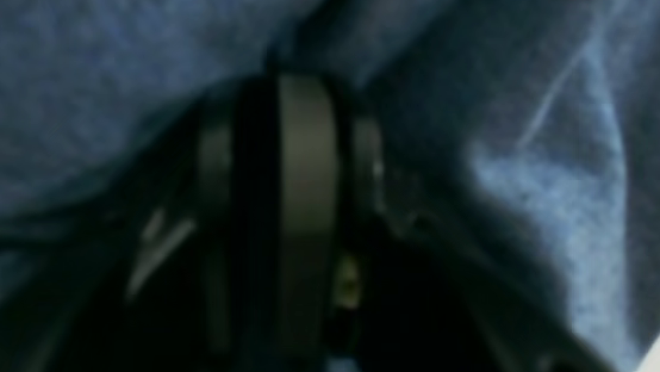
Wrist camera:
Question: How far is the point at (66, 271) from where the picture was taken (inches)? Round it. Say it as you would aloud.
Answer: three inches

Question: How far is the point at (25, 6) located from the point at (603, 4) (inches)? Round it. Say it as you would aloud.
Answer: three inches

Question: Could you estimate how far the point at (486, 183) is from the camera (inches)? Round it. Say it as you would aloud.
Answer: four inches

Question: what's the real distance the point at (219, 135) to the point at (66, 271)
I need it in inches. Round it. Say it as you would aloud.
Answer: one inch

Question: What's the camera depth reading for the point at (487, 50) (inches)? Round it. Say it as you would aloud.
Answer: four inches

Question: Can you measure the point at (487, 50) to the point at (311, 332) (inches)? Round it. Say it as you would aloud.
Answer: two inches

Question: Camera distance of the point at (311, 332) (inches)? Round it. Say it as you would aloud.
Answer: four inches

